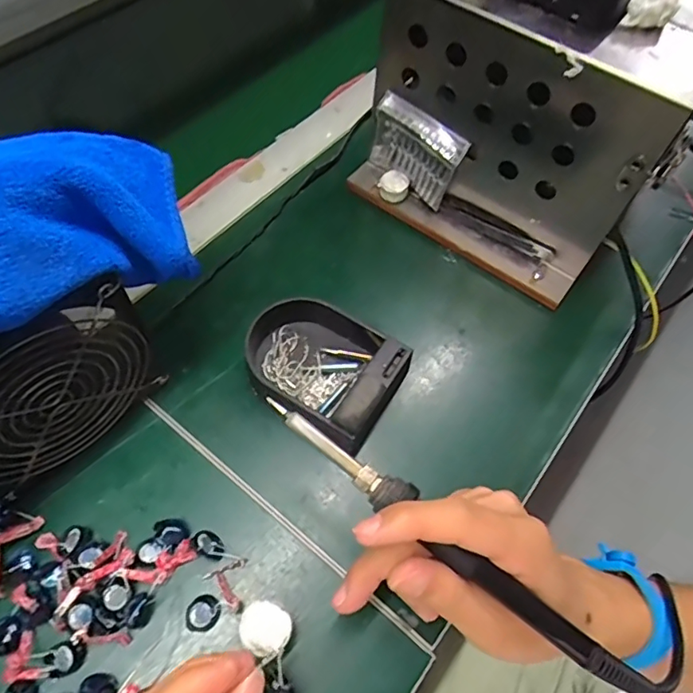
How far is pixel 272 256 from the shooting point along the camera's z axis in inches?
16.53

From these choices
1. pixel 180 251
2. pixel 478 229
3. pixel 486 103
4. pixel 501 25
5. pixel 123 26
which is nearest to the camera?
pixel 180 251

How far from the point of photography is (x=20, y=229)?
218 millimetres

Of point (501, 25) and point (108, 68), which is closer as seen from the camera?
point (501, 25)

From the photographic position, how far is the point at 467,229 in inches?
17.07

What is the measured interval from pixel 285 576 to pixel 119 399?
0.480 ft

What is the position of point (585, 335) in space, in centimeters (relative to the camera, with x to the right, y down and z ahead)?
(18.2, -0.8, 40.9)

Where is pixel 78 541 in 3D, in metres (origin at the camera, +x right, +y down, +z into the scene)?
(-0.152, 0.110, 0.305)

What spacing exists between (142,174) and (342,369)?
171mm

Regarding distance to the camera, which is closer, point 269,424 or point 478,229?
point 269,424

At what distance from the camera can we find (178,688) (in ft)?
0.713

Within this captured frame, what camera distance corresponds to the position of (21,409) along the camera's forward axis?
0.901 feet

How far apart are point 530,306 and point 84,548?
343 millimetres

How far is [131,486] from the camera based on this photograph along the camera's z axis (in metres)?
0.330

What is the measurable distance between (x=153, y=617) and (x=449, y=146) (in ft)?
1.175

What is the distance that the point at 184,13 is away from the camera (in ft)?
3.453

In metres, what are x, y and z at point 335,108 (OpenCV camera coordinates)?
(-0.010, -0.222, 0.503)

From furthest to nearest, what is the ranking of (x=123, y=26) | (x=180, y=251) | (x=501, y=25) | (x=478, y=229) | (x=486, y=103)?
(x=123, y=26) > (x=478, y=229) > (x=486, y=103) > (x=501, y=25) > (x=180, y=251)

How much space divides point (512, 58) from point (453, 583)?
11.57 inches

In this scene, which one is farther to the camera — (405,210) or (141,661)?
(405,210)

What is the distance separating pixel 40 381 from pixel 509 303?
0.319m

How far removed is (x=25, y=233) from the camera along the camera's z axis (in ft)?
0.721

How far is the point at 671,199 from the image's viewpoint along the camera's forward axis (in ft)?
1.512
